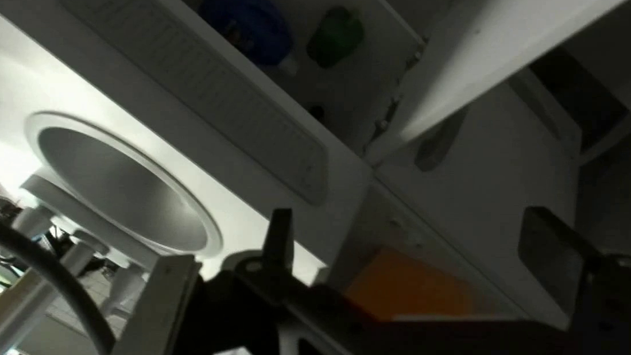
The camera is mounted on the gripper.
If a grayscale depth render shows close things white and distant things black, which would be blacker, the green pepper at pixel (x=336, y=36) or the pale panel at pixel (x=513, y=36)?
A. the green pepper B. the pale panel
A. the green pepper
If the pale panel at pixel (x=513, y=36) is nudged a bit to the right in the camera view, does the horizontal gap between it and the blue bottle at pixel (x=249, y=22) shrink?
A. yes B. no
B. no
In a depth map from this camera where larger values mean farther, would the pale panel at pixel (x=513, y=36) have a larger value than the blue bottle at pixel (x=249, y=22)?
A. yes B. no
B. no
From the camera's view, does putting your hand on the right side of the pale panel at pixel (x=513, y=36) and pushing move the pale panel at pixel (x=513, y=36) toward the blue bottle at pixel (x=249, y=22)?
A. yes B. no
A. yes
